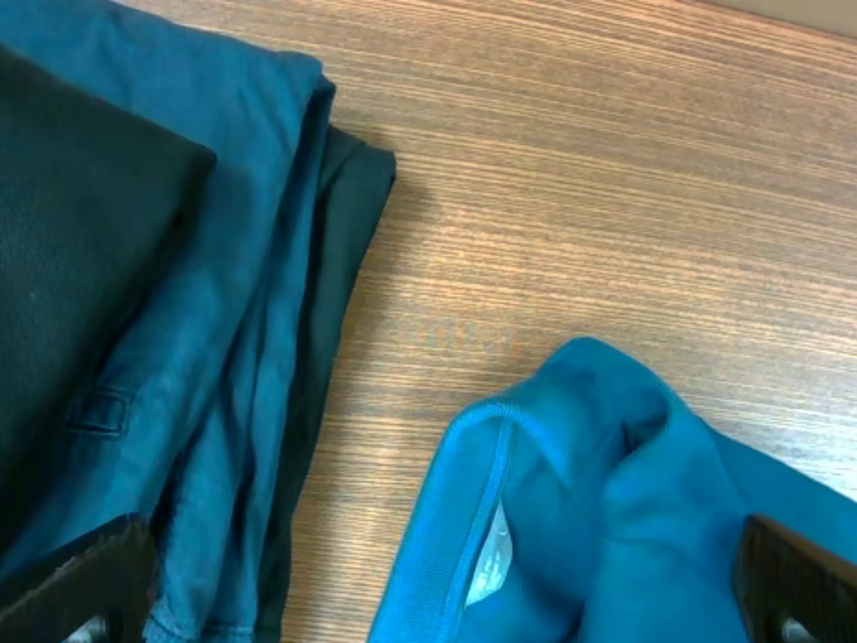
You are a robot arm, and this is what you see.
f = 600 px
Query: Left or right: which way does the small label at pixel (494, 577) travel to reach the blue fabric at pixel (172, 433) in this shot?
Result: left
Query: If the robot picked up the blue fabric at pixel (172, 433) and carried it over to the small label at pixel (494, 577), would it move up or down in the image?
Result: down
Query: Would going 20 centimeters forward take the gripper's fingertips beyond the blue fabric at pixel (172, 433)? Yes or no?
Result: yes
